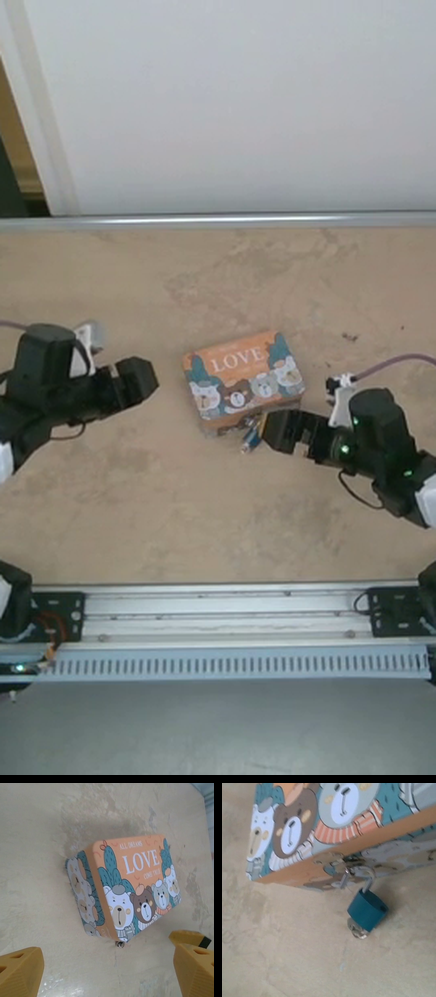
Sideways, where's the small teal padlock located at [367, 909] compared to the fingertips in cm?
3.0 to the right
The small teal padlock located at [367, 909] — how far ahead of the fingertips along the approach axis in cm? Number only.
6.4
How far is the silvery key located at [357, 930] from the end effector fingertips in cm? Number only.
9.3
